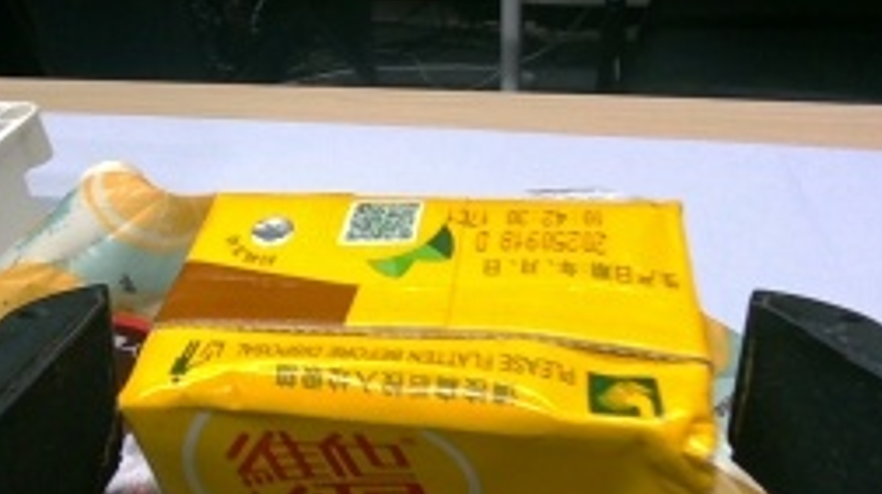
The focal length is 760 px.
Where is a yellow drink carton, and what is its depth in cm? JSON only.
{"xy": [414, 401], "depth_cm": 8.0}
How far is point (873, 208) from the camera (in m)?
0.350
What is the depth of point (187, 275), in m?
0.100
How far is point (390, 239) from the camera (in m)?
0.100
